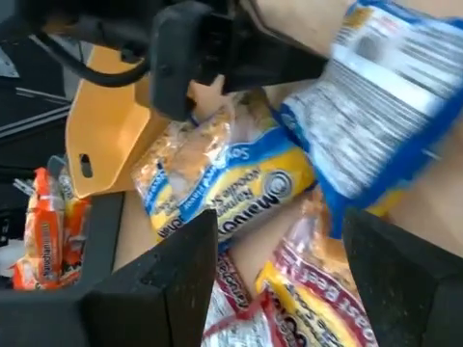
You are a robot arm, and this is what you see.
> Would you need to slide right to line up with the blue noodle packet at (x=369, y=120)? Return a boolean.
True
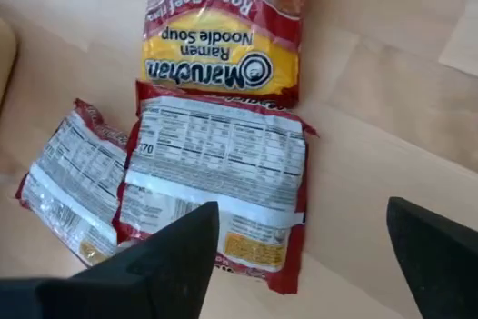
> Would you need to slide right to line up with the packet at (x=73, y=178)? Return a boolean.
False
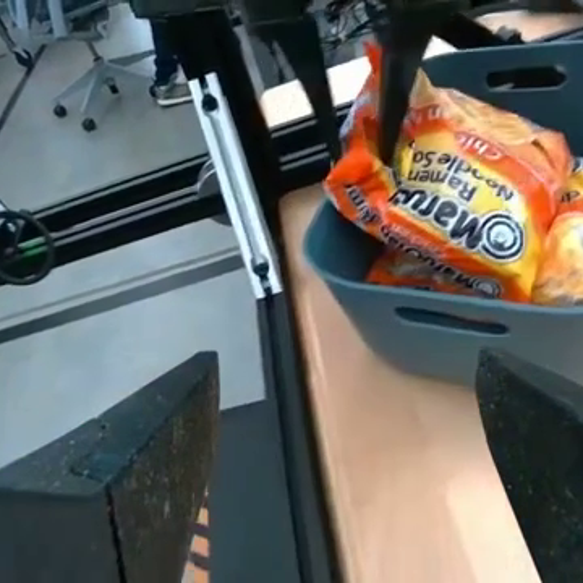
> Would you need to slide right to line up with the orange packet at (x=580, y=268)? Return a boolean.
True
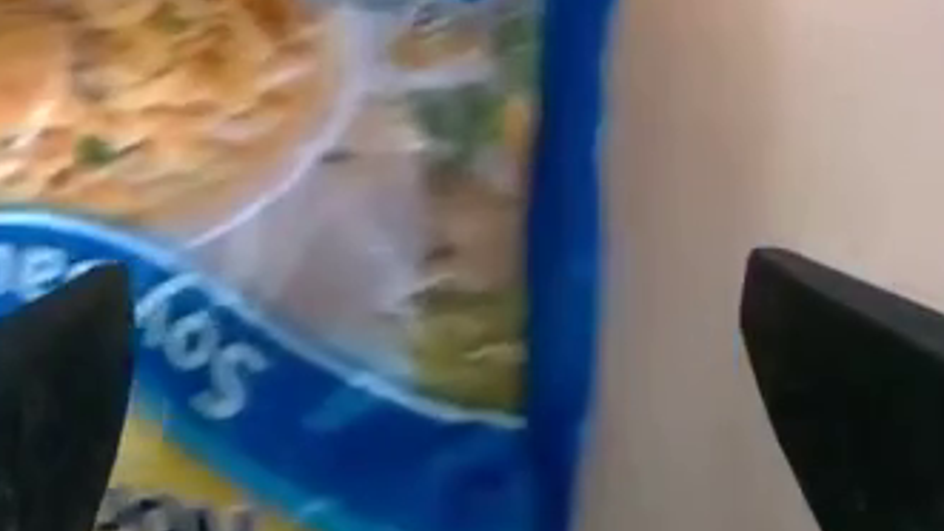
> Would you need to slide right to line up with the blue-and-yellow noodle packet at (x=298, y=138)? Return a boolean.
False
